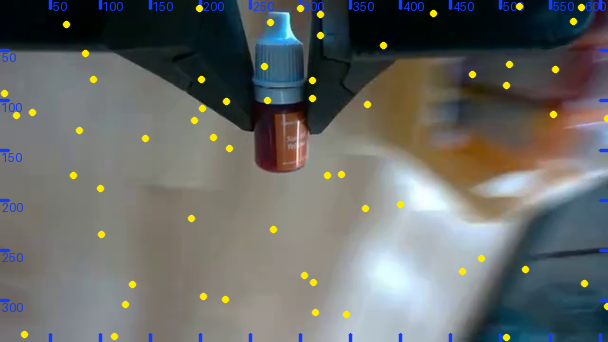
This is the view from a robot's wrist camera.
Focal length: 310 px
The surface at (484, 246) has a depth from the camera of 316 mm.
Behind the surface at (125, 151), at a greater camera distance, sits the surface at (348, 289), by 110 mm.
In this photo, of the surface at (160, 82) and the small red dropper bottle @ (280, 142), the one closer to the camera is the small red dropper bottle @ (280, 142).
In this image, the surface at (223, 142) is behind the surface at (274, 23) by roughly 73 mm.
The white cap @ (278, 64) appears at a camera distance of 88 mm.
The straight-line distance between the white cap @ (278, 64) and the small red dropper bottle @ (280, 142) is 24 mm.
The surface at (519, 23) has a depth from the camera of 35 mm.
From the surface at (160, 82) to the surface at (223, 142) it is 42 mm.
